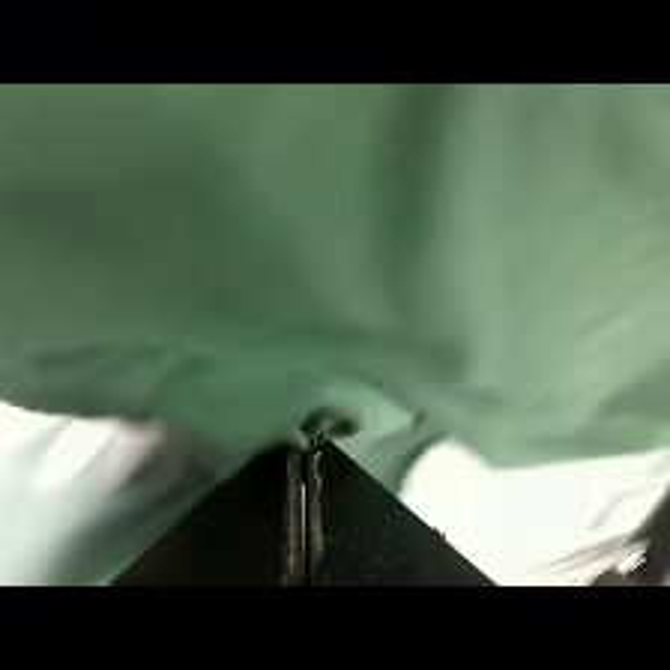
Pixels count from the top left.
1. camera to pixel (650, 545) distance pls
a) 36.2 cm
b) 71.9 cm
c) 18.2 cm
d) 9.1 cm
b) 71.9 cm
2. For pixel (635, 518) and pixel (52, 515), whose distance to the camera is larger?
a) pixel (52, 515)
b) pixel (635, 518)
b) pixel (635, 518)
3. Which is farther out, pixel (623, 563) or pixel (49, 447)?
a) pixel (623, 563)
b) pixel (49, 447)
a) pixel (623, 563)
4. Can you estimate how far pixel (635, 518) is from pixel (52, 515)?
a) 57.8 cm
b) 259.7 cm
c) 122.6 cm
d) 550.4 cm
a) 57.8 cm
5. If I'm looking through this camera, how far away is pixel (49, 441)?
a) 31.3 cm
b) 6.6 cm
c) 18.6 cm
d) 11.1 cm
c) 18.6 cm
